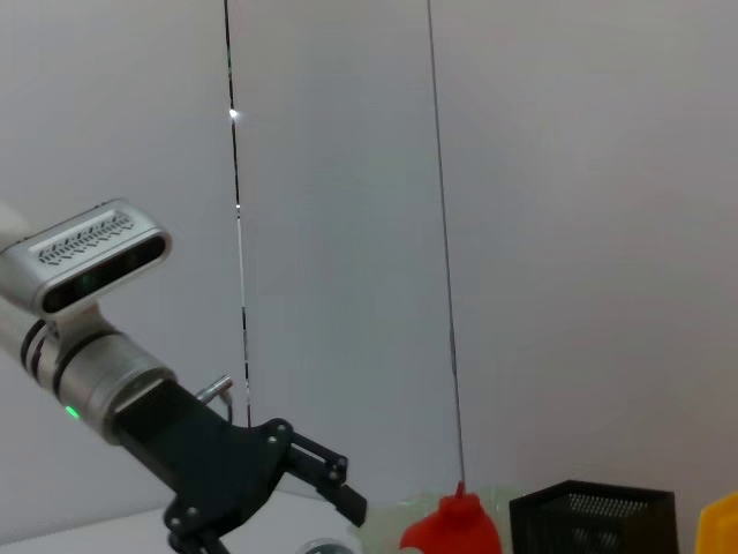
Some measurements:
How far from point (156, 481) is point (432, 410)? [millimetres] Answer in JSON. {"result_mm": 413}
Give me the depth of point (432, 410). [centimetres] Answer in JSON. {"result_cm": 78.0}
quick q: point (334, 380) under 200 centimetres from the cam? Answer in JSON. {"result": true}
